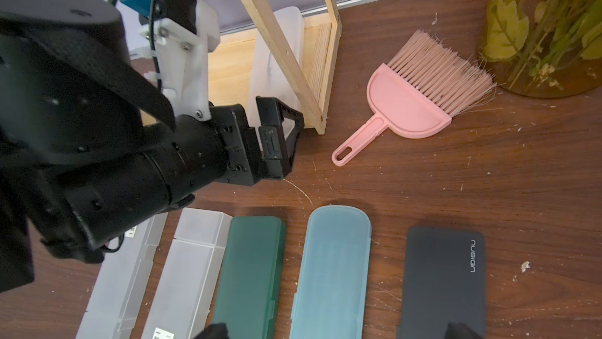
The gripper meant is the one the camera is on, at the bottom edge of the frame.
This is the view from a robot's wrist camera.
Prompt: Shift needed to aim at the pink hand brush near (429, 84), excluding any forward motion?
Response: right by 5.1 inches / up by 3.2 inches

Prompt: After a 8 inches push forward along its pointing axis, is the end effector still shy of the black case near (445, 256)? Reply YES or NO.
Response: NO

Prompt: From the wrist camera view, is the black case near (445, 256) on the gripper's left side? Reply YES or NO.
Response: NO

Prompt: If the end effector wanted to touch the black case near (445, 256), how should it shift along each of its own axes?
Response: right by 4.5 inches / down by 2.1 inches / forward by 4.6 inches

